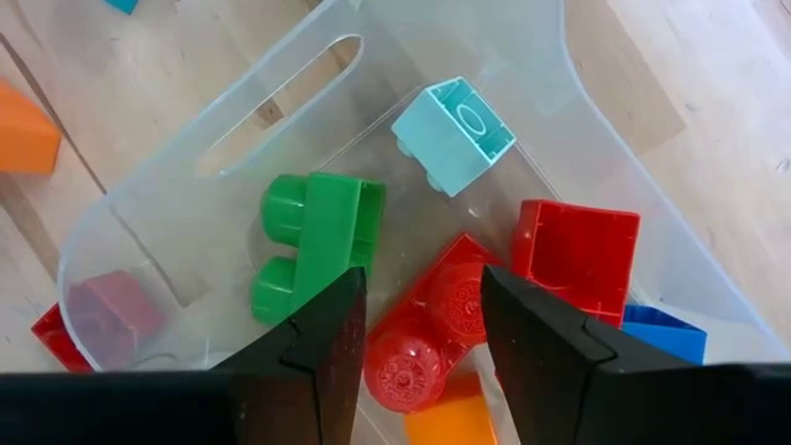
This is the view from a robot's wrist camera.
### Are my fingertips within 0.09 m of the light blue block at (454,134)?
Yes

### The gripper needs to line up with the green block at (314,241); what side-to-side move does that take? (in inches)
1.5 in to the left to line up with the green block at (314,241).

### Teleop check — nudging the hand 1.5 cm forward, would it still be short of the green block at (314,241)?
Yes

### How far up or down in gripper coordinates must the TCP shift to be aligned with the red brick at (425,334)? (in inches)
The up/down move of the end effector in its own frame that lines it up with the red brick at (425,334) is 1.0 in down.

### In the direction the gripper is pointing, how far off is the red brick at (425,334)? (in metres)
It's 0.016 m.

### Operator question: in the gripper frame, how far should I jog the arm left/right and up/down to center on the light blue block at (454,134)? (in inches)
The sideways and vertical offset from the gripper's axis to the light blue block at (454,134) is 0.4 in to the right and 1.4 in up.

